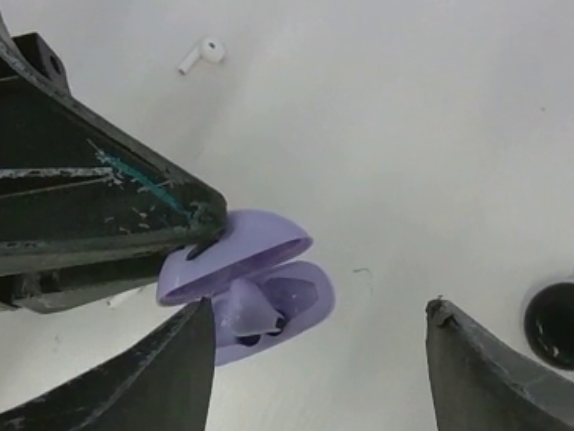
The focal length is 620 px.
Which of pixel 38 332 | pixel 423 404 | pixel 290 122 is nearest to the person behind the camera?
pixel 423 404

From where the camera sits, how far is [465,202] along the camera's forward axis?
0.37 m

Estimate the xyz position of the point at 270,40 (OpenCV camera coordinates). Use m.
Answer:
(-0.010, -0.113, 0.404)

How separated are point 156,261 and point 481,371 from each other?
114mm

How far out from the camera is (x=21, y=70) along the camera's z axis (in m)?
0.18

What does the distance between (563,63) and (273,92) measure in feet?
0.62

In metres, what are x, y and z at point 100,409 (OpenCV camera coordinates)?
(-0.025, 0.026, 0.083)

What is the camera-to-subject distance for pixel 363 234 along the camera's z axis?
1.192 ft

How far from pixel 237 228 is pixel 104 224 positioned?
35 millimetres

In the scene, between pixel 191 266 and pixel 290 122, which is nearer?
pixel 191 266

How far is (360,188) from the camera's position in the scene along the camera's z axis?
0.37 m

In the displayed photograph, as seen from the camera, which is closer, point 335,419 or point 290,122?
point 335,419

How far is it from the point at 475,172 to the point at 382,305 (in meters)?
0.10

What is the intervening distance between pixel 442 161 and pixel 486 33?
3.76 inches

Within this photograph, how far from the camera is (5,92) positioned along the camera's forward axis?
0.604 ft

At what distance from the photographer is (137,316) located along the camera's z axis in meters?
0.35

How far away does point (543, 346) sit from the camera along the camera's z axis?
324mm

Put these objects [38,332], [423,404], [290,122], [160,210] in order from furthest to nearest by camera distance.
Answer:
[290,122] > [38,332] > [423,404] > [160,210]

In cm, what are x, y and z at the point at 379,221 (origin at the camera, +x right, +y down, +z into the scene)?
(5.5, 0.4, 36.5)

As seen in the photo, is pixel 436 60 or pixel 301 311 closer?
pixel 301 311

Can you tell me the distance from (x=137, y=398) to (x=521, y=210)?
0.32 m

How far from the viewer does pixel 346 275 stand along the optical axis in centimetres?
35.6

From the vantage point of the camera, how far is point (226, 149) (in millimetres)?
383
